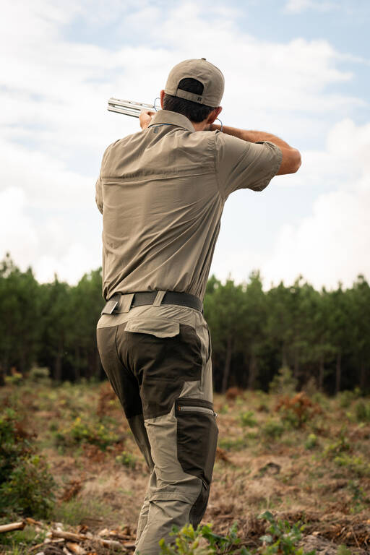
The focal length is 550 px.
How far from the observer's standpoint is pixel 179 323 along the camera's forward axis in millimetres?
2156

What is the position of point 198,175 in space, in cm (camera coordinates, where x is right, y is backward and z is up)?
(5, -225, 41)

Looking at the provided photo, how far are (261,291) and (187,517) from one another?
2921 centimetres

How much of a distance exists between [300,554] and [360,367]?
30091mm

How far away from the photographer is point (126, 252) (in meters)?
2.31

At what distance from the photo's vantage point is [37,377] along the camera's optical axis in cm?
2556

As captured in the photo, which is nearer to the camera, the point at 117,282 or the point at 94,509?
the point at 117,282

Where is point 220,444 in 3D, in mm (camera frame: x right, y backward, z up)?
(657, -10180, -3060)

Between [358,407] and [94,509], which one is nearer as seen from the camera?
[94,509]

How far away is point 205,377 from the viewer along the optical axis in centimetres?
222

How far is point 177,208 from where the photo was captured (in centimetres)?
223

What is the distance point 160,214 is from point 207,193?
0.21 m

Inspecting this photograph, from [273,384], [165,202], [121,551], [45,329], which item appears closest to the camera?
[165,202]

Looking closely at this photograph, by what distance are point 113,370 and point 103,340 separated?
14cm

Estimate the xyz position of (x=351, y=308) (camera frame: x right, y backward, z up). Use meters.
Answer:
(8.84, -29.42, -1.67)

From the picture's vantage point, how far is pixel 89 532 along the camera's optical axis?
438 centimetres

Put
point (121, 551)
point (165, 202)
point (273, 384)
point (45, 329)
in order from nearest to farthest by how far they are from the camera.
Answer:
point (165, 202), point (121, 551), point (273, 384), point (45, 329)

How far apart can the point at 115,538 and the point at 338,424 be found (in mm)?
9420

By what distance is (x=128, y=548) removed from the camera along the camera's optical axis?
4031mm

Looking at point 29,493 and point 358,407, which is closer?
point 29,493

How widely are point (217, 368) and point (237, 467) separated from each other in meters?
24.7

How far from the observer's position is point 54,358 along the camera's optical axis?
33.0 metres

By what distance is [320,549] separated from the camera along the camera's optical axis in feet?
12.2
